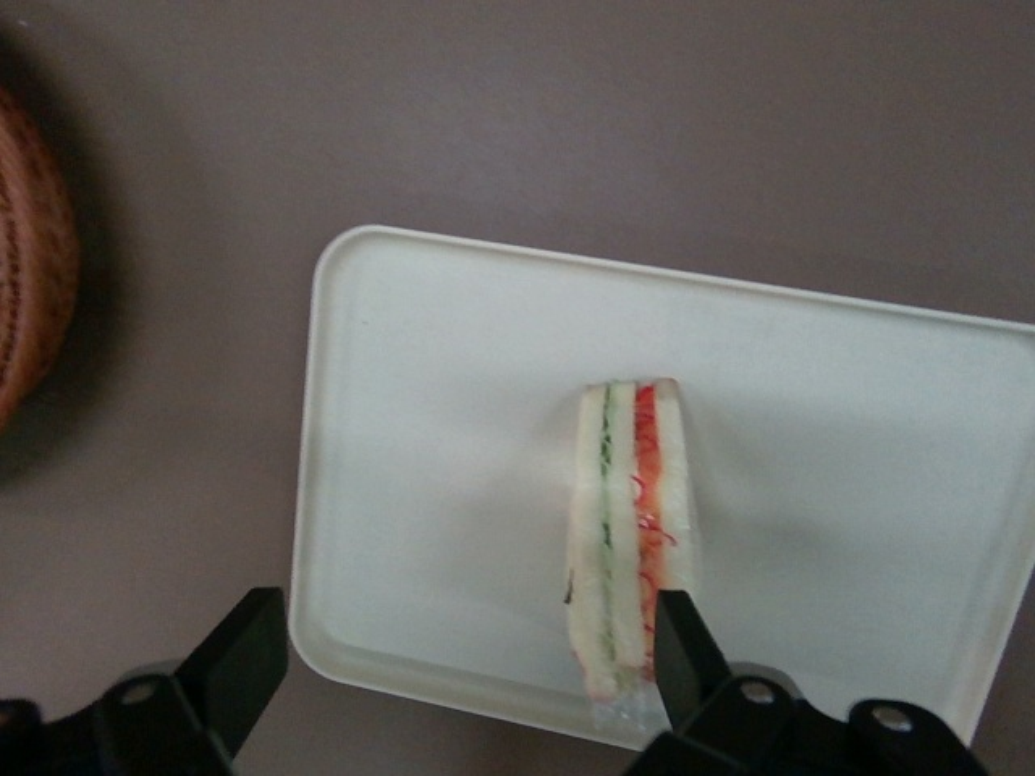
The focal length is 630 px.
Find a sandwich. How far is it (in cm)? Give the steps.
Location: (633, 534)
Endpoints: (630, 382), (630, 694)
Apparent size = 694 - 382 = 312 px
True size ≈ 14.3 cm
Depth = focal length × true size / apparent size = 630 × 14.3 / 312 = 28.9 cm
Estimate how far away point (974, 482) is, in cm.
31.0
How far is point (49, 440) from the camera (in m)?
0.383
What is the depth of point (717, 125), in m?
0.297
